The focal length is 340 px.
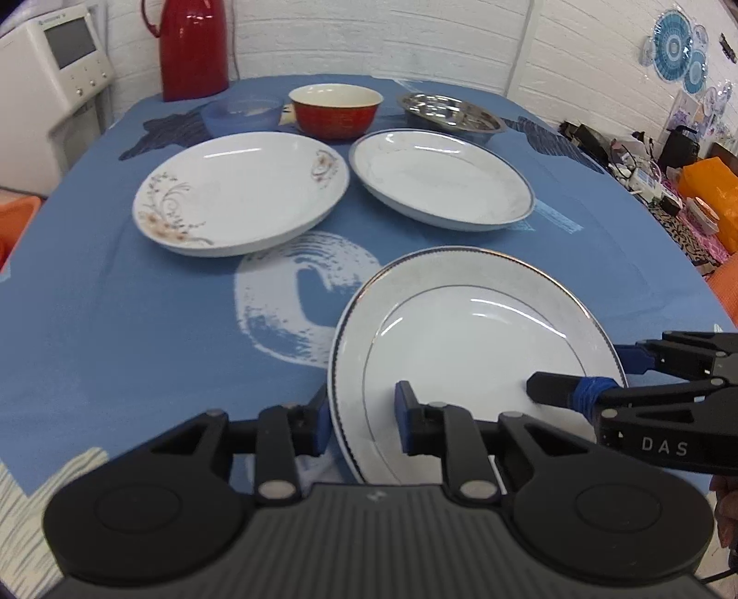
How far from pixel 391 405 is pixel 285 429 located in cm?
8.5

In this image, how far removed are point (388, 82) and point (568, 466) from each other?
2.525ft

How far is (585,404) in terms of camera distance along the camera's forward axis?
14.2 cm

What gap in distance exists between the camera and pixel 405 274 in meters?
0.196

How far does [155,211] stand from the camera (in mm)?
233

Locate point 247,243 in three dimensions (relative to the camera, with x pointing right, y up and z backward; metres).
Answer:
(-0.085, 0.040, -0.206)

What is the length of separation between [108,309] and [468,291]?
0.821 ft

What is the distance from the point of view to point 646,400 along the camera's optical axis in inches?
4.34

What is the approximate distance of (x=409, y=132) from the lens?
0.349m

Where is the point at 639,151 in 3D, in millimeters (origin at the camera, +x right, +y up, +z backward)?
(837, 499, -792)

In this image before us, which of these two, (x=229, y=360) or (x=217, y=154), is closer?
(x=229, y=360)

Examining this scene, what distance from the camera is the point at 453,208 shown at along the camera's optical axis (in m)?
0.303

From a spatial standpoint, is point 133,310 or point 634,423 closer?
point 634,423

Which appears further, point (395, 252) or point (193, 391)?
point (395, 252)

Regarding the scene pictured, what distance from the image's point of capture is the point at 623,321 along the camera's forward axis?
0.830 ft

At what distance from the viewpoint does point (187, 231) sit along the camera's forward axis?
23.6 cm

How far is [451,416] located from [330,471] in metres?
0.087
